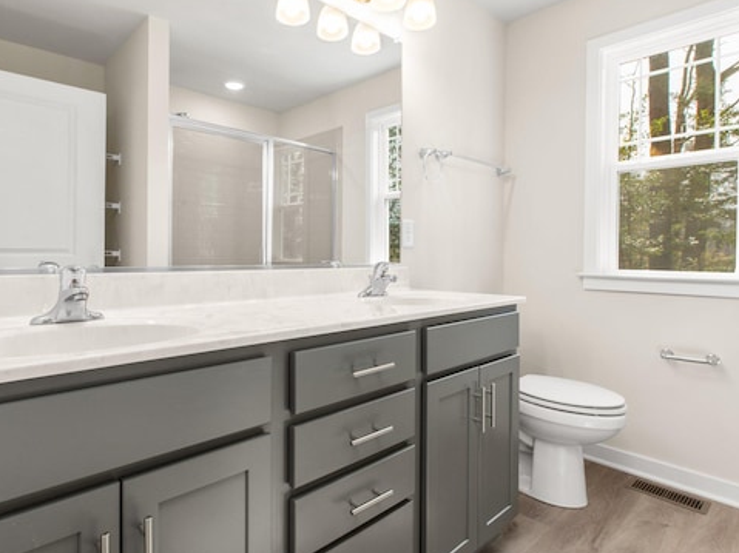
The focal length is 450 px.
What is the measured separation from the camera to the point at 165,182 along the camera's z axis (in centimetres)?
134

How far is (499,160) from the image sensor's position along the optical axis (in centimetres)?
283

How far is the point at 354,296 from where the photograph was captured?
1857 millimetres

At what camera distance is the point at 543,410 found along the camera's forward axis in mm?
2018

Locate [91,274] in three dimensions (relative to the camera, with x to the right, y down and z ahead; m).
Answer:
(-0.76, 0.00, 1.18)

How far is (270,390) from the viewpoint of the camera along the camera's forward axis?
93cm

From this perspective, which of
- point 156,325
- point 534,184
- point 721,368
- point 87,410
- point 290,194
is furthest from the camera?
point 534,184

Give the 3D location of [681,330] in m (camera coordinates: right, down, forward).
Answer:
(1.46, 0.25, 2.30)

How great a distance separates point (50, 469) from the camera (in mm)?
620

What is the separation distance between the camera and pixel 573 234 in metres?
2.60

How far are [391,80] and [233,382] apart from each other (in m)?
1.70

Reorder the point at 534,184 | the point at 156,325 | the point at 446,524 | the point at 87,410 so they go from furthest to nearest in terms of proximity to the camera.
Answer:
the point at 534,184 → the point at 446,524 → the point at 156,325 → the point at 87,410

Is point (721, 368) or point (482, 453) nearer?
point (482, 453)

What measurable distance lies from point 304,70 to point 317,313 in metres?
1.05

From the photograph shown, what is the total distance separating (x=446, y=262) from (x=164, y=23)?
1.69m

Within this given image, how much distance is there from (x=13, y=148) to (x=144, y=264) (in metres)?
0.44

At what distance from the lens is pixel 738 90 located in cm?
219

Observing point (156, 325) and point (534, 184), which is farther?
point (534, 184)

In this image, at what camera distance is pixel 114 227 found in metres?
1.23

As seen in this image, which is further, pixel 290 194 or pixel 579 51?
pixel 579 51

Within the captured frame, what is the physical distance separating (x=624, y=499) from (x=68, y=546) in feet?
7.40

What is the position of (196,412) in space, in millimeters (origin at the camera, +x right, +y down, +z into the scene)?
(-313, 244, 798)

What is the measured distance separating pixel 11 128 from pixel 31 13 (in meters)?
0.31
